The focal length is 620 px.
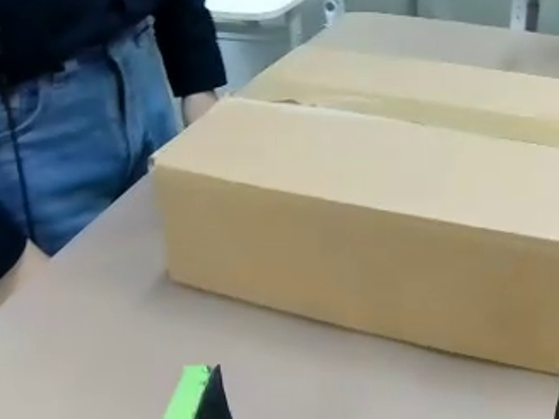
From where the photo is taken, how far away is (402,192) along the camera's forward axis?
359 millimetres

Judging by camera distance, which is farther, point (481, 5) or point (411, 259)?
point (481, 5)

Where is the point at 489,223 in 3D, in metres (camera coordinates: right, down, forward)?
(0.115, 0.008, 0.327)

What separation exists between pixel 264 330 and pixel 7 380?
181 mm

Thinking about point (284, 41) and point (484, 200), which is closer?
point (484, 200)

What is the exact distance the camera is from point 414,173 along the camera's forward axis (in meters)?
0.374

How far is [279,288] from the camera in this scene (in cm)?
41.6

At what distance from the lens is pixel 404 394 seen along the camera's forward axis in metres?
0.361

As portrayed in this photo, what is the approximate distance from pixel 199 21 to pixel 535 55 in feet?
1.586

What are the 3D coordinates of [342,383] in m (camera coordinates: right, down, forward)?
(0.038, 0.108, 0.372)

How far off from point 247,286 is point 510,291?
0.180 m

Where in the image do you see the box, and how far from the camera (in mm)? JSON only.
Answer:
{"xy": [431, 207], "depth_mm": 344}

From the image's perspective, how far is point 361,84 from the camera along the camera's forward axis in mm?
492

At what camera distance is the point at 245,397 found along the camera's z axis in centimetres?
36.9

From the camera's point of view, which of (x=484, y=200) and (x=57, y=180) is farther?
(x=57, y=180)

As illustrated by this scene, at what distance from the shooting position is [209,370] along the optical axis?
131mm

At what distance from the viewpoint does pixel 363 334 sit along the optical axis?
406 millimetres

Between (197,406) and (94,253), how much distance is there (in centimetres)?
40.4
